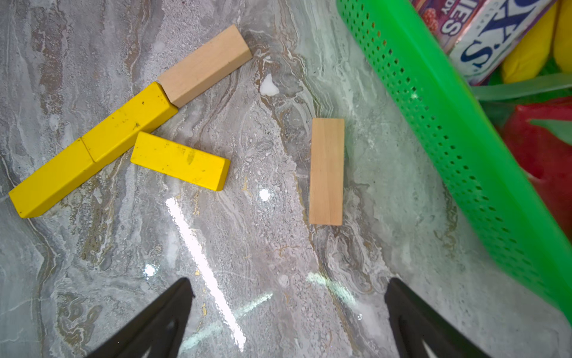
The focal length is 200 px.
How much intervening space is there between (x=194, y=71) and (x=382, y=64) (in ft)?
0.56

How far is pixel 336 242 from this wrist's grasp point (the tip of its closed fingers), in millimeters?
105

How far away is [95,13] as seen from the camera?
0.22m

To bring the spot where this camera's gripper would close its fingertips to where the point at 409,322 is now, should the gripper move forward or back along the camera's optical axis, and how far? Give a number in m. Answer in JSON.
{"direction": "back", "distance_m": 0.017}

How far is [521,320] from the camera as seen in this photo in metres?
0.17

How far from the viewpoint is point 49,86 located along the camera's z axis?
0.719ft

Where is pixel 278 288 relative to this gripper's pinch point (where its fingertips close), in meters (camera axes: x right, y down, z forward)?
(-0.007, 0.049, 0.095)

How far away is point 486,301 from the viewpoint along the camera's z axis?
6.96 inches

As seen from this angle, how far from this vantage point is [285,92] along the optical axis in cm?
20.0

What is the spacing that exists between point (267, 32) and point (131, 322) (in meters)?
0.23

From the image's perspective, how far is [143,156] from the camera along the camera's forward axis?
0.19 m

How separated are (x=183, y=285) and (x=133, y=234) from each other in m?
0.16

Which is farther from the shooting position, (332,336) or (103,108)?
(103,108)

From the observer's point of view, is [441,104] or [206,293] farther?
[206,293]

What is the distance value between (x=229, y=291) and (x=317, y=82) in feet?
0.69

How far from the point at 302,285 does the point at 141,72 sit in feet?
0.86

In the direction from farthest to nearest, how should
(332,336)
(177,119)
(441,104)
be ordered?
(177,119) → (332,336) → (441,104)

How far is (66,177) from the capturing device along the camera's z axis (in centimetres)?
19.5

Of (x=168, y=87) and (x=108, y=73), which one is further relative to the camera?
(x=108, y=73)

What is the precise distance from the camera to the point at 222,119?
20.3 cm

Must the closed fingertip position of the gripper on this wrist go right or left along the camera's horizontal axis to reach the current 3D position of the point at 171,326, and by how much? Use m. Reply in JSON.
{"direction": "left", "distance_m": 0.047}

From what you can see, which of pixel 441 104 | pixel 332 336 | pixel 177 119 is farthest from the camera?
pixel 177 119

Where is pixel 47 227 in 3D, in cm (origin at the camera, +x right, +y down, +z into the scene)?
(-25.0, 5.1, 21.0)

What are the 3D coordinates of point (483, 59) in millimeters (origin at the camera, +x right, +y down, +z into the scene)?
(149, -81, 151)

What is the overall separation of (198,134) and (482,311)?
304mm

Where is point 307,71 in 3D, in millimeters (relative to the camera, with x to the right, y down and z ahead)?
(21, -96, 200)

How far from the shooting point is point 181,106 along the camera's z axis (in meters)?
0.20
